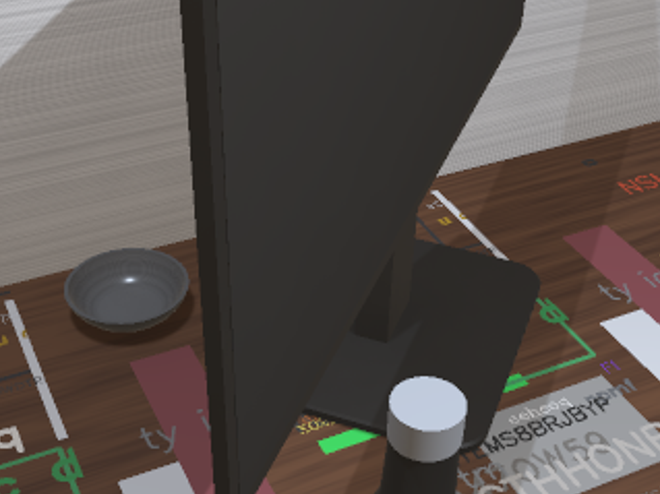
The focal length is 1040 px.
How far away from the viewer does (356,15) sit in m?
0.481

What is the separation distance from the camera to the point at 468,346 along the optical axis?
0.762m

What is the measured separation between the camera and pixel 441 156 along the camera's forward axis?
0.742m

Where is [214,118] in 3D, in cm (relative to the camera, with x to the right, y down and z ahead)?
(-3.9, -4.4, 35.8)

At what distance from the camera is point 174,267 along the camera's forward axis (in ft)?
2.657

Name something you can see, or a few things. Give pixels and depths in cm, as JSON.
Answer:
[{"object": "bowl", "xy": [127, 288], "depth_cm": 81.8}, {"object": "monitor", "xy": [344, 106], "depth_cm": 49.5}]

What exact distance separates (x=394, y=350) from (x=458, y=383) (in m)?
0.055

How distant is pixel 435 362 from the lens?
0.747m

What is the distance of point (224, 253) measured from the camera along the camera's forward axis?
15.52 inches

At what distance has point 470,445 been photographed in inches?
26.95

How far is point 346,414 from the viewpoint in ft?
2.305

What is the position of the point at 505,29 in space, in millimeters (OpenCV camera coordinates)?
(145, -179, 872)
